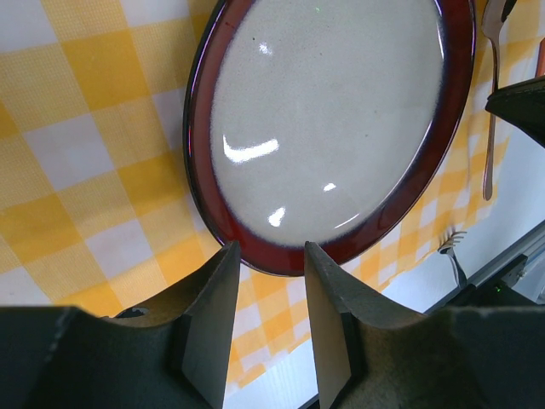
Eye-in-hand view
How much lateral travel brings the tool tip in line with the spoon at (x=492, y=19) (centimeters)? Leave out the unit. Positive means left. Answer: -14.9
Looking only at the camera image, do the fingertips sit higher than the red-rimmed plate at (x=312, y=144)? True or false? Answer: False
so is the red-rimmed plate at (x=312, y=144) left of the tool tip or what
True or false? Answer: False
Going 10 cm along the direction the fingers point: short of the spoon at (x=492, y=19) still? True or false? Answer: True
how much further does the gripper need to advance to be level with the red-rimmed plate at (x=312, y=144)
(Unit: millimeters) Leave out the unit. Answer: 70
